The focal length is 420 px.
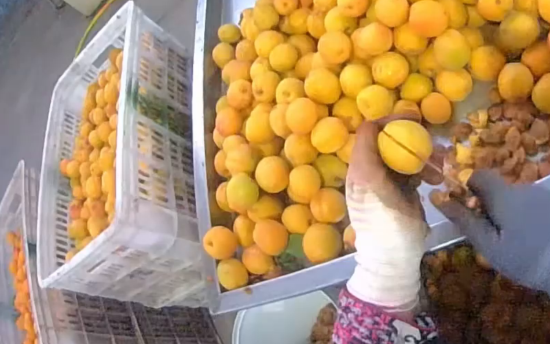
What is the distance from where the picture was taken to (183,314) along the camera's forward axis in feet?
3.487

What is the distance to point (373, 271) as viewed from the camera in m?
0.315

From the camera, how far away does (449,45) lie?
1.391 feet

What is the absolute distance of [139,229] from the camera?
597mm

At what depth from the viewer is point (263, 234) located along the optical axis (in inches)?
20.77

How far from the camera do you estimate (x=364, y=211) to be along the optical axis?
1.026ft

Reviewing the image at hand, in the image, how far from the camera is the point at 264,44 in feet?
1.948

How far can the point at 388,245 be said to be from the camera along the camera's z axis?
1.004ft
